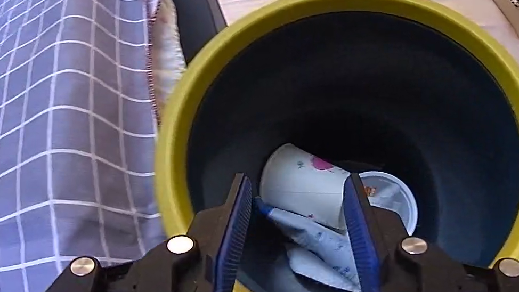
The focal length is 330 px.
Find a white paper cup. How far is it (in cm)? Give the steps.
Pixel: (300, 183)
Opposite edges: (298, 213), (319, 158)
Apparent size = √((319 - 298)² + (213 - 158)²) = 59 px
Real size ≈ 5.5 cm
Distance from the camera = focal length × real size / apparent size = 330 × 5.5 / 59 = 30.8 cm
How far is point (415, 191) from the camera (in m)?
0.323
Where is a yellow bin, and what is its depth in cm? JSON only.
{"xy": [386, 80], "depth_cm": 26.7}
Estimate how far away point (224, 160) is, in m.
0.231
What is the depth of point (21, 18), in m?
0.201
